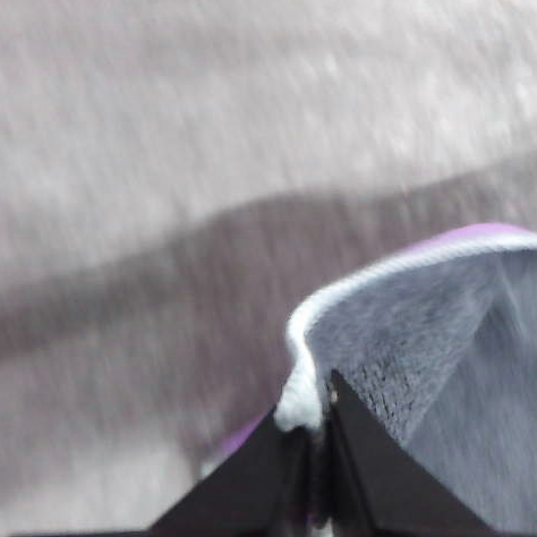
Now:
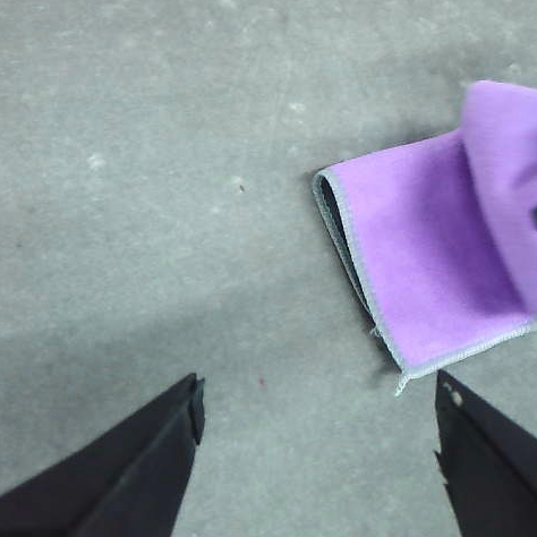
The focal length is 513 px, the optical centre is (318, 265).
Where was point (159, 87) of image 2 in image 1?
out of view
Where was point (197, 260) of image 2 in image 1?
out of view
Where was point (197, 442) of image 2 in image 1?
on the gripper
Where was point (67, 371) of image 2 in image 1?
out of view
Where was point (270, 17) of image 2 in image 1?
[149, 208]
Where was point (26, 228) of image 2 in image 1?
out of view
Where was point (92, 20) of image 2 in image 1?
out of view
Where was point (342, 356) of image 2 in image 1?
out of view
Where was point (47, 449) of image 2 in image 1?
out of view
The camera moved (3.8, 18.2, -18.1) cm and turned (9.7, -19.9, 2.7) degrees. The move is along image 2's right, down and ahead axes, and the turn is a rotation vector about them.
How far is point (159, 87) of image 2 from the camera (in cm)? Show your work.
In image 1: out of view, so can't triangulate
Estimated depth ≈ 31.6 cm
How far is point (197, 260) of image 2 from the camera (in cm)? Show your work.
In image 1: out of view, so can't triangulate
Estimated depth ≈ 28.6 cm
